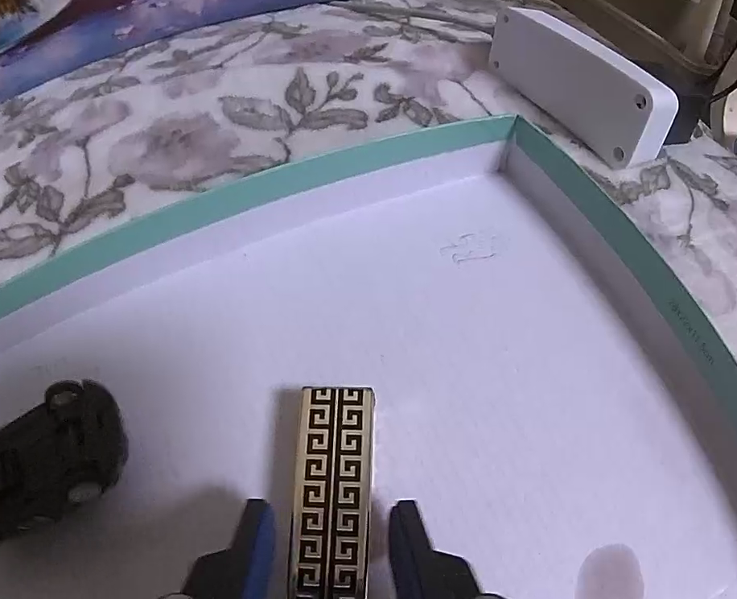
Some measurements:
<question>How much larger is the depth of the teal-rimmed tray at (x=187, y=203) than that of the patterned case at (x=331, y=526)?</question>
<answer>5.2 centimeters.</answer>
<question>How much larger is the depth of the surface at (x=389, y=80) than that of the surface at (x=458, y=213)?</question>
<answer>6.4 centimeters.</answer>
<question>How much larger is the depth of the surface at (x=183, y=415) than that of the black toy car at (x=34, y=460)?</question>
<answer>3.5 centimeters.</answer>
